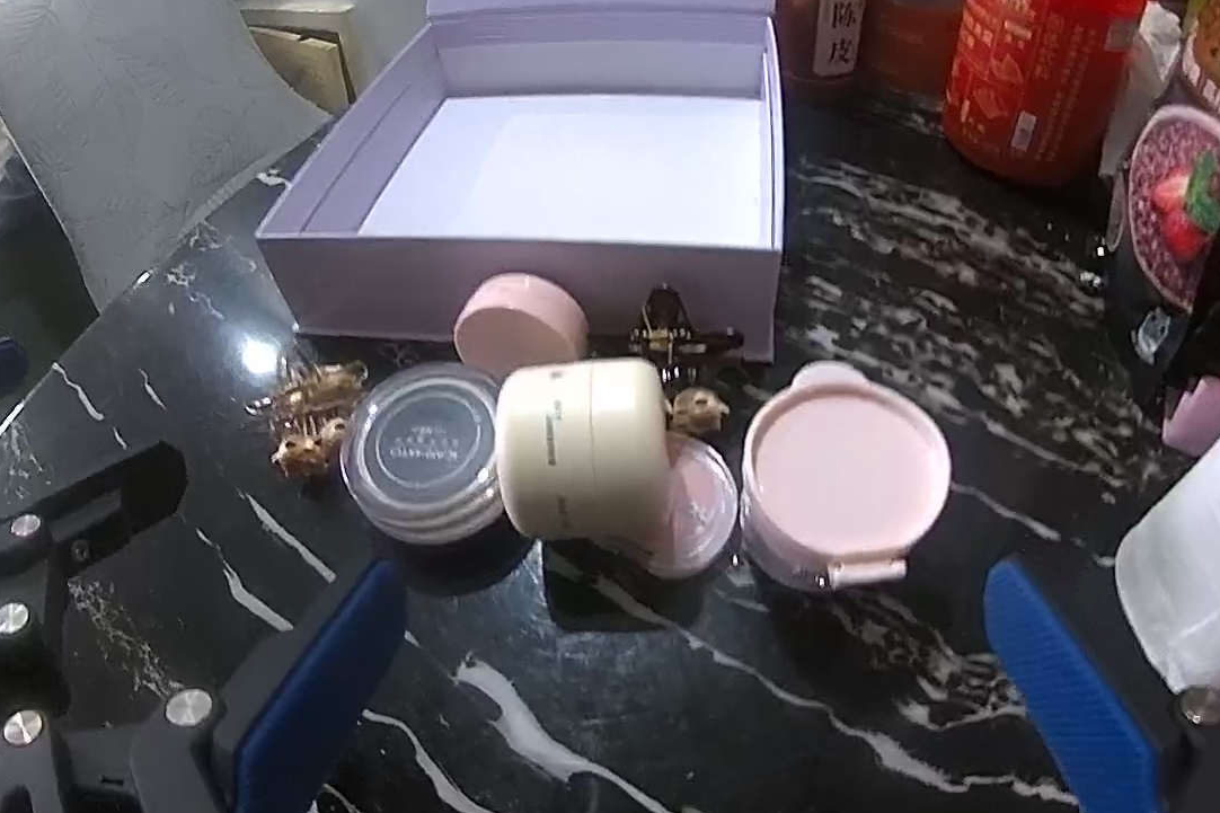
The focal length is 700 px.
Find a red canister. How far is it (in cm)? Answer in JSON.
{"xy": [1045, 44], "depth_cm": 29.9}
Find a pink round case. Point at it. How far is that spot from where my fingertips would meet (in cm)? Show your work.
Where the fingertips would meet: at (700, 546), depth ≈ 12.9 cm
Pink round case: at (842, 473), depth ≈ 18.7 cm
Forward = object depth - fingertip depth = 18.7 - 12.9 = 5.8 cm
Right of the fingertips ≈ 4.0 cm
Down from the fingertips ≈ -0.4 cm
Straight-line distance = √(forward² + right² + down²) = √(5.8² + 4.0² + (-0.4)²) = 7.1 cm
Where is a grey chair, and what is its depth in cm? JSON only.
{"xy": [126, 84], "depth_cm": 62.6}
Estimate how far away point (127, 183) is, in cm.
64.8
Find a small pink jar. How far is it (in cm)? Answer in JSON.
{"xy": [521, 317], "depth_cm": 23.6}
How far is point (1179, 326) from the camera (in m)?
0.240
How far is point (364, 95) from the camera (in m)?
0.328
